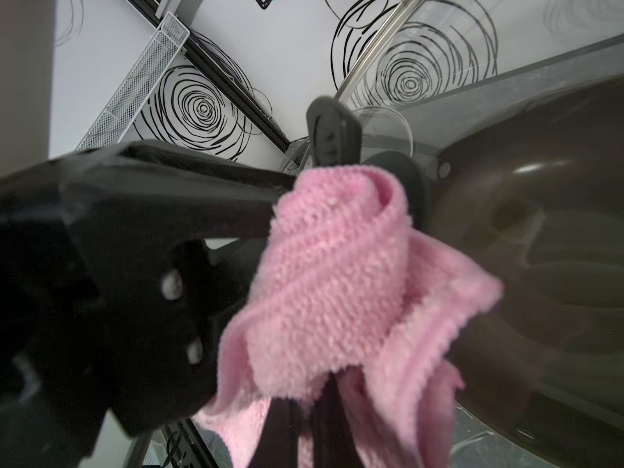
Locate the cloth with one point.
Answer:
(335, 283)

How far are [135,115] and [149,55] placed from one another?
131 mm

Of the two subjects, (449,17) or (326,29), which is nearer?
(449,17)

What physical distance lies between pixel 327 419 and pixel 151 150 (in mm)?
99

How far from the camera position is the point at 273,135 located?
0.83m

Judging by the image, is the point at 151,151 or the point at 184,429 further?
the point at 184,429

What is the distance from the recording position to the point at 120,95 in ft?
1.77

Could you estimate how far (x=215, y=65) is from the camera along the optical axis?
2.260 feet

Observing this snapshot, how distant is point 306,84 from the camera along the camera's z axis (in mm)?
654

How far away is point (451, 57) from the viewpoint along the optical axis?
1.552 ft

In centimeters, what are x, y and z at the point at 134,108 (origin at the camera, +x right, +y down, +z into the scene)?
(-38.5, -25.3, 55.7)

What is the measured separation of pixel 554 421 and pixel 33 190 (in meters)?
0.32

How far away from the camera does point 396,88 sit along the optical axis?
564 mm

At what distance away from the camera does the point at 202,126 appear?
702 millimetres

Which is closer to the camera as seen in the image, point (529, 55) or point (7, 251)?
point (7, 251)

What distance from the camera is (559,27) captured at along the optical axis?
0.38 meters

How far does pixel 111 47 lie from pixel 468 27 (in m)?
0.70

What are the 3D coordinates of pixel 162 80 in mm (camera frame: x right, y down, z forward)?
(-367, -350, 629)
